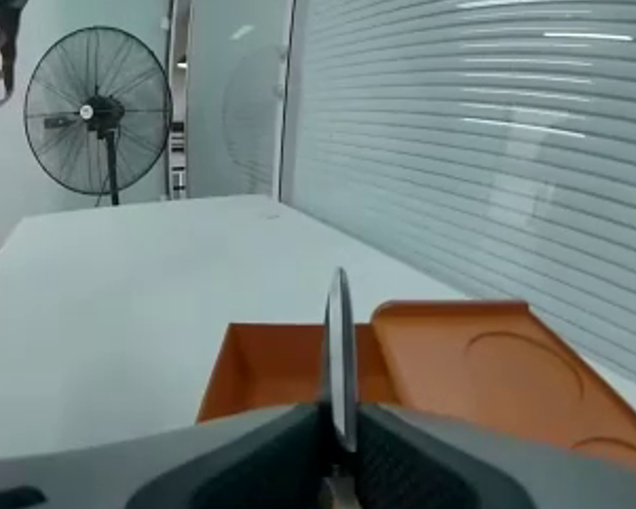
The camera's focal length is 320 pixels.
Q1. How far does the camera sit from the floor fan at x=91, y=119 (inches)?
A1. 51.7 inches

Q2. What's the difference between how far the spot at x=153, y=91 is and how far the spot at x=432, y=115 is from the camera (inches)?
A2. 39.5 inches

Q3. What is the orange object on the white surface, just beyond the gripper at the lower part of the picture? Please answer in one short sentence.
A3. It is an open box with a lid.

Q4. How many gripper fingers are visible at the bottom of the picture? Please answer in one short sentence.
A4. There are two gripper fingers visible.

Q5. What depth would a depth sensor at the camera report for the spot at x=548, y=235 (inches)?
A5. 14.2 inches

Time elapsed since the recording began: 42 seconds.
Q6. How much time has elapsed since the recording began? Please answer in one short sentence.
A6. The elapsed time is 42 seconds.

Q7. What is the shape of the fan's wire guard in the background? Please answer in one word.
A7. Round

